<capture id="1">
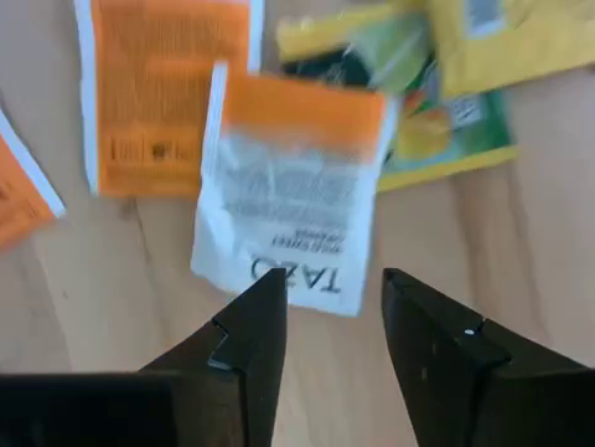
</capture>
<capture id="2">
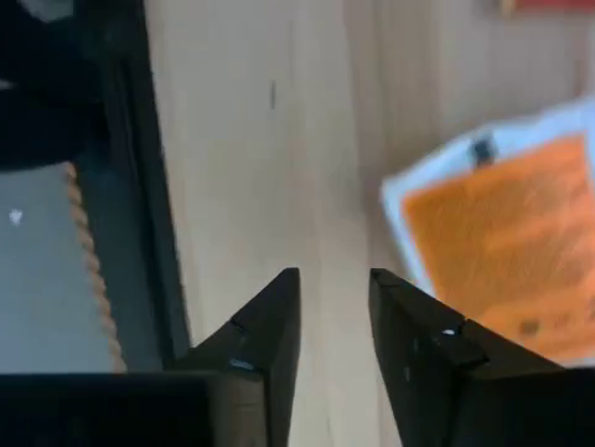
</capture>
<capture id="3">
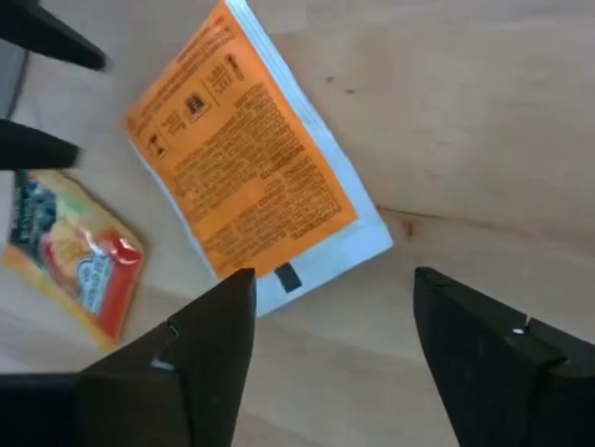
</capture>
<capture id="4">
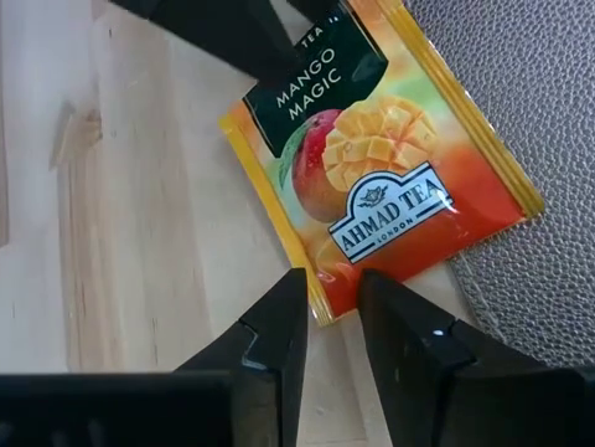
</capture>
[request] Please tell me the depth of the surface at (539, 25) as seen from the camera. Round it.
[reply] ~9cm
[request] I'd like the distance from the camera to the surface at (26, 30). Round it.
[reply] ~21cm
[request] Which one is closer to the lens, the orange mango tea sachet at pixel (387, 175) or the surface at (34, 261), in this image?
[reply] The orange mango tea sachet at pixel (387, 175)
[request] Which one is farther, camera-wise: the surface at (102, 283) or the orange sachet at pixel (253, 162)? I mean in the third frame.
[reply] The surface at (102, 283)
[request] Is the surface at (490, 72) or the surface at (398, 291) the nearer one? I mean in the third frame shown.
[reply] The surface at (490, 72)
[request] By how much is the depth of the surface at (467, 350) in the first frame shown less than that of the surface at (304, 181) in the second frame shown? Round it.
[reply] 7cm
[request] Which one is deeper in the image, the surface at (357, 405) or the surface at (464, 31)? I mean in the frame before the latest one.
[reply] The surface at (357, 405)
